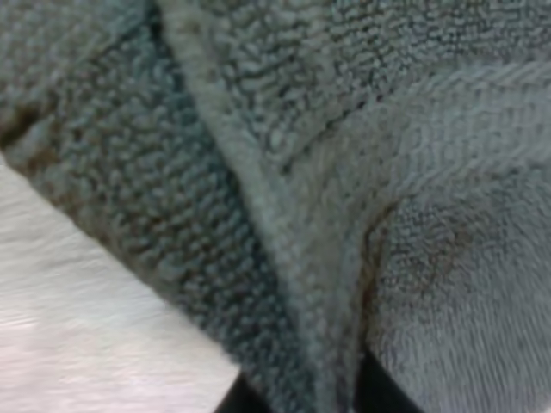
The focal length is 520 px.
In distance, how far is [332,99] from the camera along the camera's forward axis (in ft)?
0.355

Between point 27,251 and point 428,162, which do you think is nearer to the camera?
point 428,162

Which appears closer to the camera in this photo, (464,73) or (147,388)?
(464,73)

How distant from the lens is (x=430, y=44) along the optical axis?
0.117 metres

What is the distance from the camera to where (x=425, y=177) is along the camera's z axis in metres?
0.125

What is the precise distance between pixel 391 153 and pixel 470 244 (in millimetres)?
34

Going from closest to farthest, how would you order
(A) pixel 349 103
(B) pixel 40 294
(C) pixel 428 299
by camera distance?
(A) pixel 349 103, (C) pixel 428 299, (B) pixel 40 294

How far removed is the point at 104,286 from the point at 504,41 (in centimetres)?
12.4

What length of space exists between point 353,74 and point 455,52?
27 mm

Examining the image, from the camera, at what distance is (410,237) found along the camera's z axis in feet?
0.416

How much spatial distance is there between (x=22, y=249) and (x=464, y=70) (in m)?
0.129

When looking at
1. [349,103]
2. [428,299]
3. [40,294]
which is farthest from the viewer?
[40,294]

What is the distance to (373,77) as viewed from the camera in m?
0.114

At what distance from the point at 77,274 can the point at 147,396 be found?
4.5 centimetres

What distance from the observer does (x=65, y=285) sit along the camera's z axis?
152mm

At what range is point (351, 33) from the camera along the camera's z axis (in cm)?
10.8

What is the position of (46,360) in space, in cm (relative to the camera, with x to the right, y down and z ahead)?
(-7.3, 4.4, 16.0)

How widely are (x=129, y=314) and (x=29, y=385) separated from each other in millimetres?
41

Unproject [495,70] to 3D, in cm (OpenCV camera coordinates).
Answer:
(4.8, -3.4, 12.3)

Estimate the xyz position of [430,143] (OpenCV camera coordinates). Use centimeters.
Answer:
(3.3, -1.7, 12.3)

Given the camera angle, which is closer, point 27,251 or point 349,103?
point 349,103

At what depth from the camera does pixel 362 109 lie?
113 millimetres

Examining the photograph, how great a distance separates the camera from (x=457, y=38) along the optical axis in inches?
4.68
